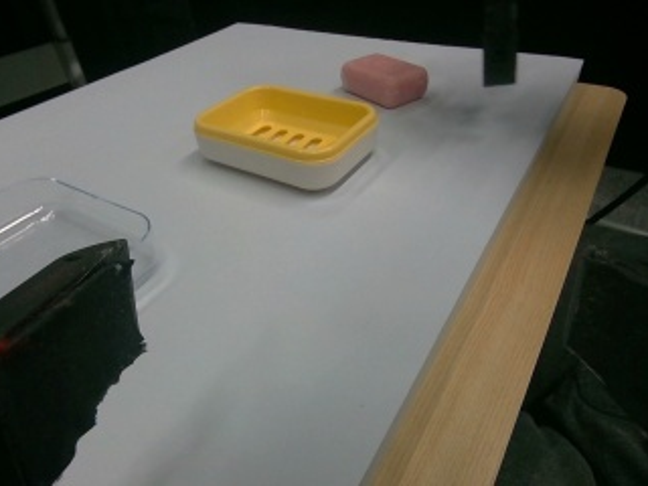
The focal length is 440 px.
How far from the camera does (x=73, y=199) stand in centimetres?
31.7

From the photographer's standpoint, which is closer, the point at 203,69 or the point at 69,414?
the point at 69,414

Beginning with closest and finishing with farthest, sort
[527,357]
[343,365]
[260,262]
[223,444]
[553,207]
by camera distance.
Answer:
1. [223,444]
2. [343,365]
3. [527,357]
4. [260,262]
5. [553,207]

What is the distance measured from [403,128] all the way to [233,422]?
0.292 meters

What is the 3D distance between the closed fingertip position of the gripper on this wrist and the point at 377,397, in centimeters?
10.1

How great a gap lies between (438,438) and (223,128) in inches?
9.90

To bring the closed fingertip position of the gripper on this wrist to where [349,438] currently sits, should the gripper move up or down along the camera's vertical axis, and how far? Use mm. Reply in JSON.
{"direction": "down", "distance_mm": 72}

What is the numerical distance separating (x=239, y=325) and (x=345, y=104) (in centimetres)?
20.4

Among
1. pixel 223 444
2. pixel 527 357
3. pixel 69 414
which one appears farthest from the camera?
pixel 527 357

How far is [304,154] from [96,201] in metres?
0.152

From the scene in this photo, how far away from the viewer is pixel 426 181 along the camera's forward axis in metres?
0.324

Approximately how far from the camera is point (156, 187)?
336mm

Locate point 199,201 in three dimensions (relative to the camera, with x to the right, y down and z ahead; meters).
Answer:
(-0.091, -0.030, 0.318)

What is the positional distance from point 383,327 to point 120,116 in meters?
0.369

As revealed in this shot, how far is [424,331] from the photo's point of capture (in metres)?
0.220

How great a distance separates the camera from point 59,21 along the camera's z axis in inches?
59.03

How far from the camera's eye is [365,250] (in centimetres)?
26.8

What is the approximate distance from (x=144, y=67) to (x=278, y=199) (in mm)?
371

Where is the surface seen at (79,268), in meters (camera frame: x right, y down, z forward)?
(-0.042, 0.004, 0.074)

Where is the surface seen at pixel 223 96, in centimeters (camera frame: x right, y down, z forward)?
(-10.8, -15.9, 47.1)

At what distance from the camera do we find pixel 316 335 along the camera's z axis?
8.69 inches

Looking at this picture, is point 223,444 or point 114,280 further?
point 223,444

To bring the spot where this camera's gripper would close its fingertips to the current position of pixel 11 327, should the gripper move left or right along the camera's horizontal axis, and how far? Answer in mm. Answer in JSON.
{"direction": "left", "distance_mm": 48}

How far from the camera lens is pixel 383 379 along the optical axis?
20.0 cm

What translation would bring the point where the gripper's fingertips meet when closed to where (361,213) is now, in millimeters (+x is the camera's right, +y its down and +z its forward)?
(19, -27, 184)

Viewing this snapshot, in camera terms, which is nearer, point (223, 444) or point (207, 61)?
point (223, 444)

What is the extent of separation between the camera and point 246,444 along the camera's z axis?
0.179 meters
